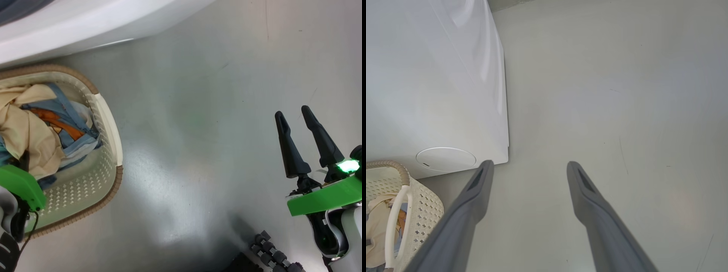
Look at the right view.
Question: the depth at the big white boxy washing machine at (396, 75) (cm)?
Answer: ~17 cm

Question: What is the depth value of point (665, 68) (cm)?
Answer: ~47 cm

Question: Which is closer to where the photo was taken from, point (631, 88) or point (386, 98)?
Answer: point (386, 98)

Question: Please tell me the depth of point (499, 16) as seen from the camera. Measure in cm.
Answer: ~75 cm

Question: Need to know the nearer one: point (662, 207) or point (400, 101).
Answer: point (400, 101)

Question: The big white boxy washing machine at (396, 75) and point (662, 207): distance (cm)?
Answer: ~41 cm

Question: Let me check the distance from point (499, 16) to point (721, 52). Measure in cm.
Answer: ~73 cm

